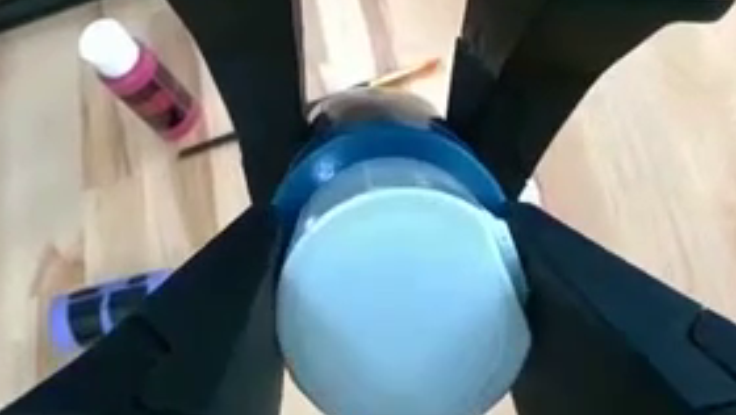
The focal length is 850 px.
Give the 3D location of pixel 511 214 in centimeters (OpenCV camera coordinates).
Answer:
(1.7, 0.0, 10.3)

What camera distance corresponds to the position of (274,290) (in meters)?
0.09

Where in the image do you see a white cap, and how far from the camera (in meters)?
[395, 292], 0.091 meters

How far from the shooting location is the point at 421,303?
9.1 centimetres

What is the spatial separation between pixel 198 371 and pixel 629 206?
1.370ft

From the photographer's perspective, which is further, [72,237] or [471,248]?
[72,237]

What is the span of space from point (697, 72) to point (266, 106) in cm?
38.9

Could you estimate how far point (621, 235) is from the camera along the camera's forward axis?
1.487 feet

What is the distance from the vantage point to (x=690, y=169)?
45.5 cm

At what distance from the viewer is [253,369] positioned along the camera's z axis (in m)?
0.08

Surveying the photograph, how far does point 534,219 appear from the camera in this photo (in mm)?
100

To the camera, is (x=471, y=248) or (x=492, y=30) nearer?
(x=471, y=248)

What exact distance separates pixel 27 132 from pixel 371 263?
1.787 feet

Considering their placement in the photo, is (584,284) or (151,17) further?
(151,17)

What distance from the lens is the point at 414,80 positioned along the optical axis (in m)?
0.51

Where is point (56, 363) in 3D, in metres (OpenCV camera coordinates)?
(-0.184, 0.091, 0.511)

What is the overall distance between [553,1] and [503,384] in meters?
0.06

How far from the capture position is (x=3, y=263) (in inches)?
21.47
